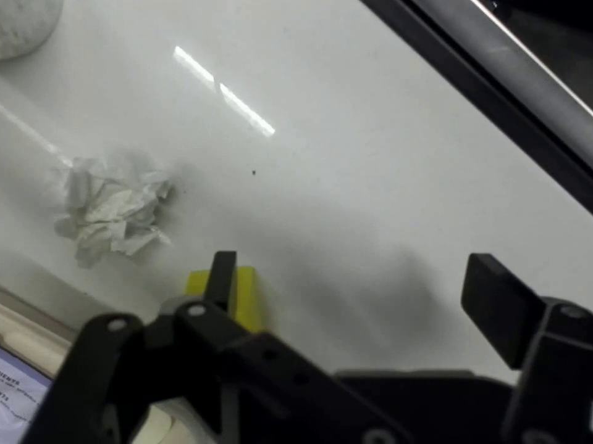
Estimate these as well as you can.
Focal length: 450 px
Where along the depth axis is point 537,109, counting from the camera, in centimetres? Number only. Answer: 22.7
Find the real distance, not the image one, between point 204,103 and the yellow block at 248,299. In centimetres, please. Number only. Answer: 8.3
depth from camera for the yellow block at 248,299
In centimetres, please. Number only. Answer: 18.9
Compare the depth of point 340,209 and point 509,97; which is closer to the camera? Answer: point 340,209
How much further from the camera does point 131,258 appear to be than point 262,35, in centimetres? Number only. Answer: 2.8
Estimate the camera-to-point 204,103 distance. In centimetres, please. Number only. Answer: 18.2
